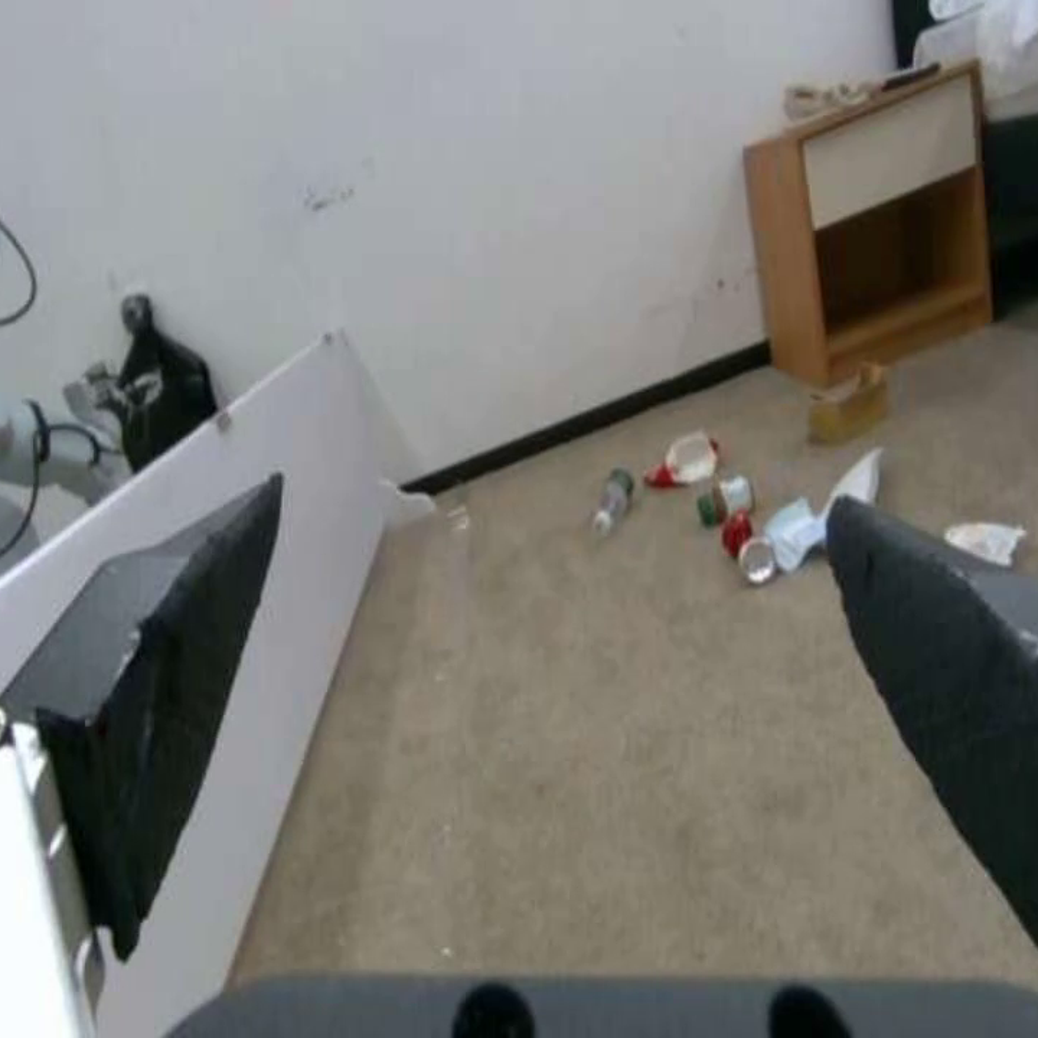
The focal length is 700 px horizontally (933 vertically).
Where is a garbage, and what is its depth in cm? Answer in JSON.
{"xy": [689, 463], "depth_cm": 147.1}
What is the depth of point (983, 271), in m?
1.586
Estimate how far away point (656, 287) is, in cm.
187.5
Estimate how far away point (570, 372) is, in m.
1.917
